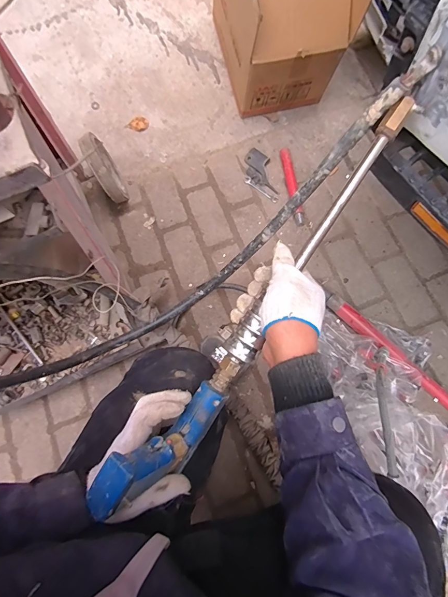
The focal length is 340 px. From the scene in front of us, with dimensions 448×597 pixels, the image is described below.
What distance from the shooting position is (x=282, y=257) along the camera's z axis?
420 millimetres

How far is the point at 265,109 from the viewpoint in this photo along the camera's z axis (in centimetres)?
102.7

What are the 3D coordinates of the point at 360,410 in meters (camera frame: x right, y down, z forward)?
(0.293, 0.241, 0.740)

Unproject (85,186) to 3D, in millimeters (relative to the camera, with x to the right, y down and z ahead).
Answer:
(-401, -326, 997)

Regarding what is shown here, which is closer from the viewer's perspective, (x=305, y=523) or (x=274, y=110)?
(x=305, y=523)

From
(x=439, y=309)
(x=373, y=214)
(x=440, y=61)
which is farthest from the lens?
(x=373, y=214)

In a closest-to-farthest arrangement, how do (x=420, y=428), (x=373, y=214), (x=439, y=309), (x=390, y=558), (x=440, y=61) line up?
(x=390, y=558) < (x=440, y=61) < (x=420, y=428) < (x=439, y=309) < (x=373, y=214)

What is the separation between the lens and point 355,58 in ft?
3.723

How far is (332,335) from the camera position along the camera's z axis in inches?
32.22

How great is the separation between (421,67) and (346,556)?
1.613 feet

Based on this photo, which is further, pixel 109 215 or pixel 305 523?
pixel 109 215

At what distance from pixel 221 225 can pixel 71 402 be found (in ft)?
1.968

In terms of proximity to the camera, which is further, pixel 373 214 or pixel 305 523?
pixel 373 214

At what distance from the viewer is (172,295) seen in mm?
928

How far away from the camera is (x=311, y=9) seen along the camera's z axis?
0.787 metres

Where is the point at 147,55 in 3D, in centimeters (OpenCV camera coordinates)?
(-23.4, -74.7, 105.4)

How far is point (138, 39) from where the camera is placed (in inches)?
41.44

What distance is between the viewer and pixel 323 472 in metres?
0.317

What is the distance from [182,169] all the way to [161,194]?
104mm

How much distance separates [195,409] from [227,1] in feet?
3.279

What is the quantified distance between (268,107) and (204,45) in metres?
0.291

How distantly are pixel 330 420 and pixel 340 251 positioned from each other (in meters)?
0.677

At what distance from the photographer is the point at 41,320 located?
782 mm
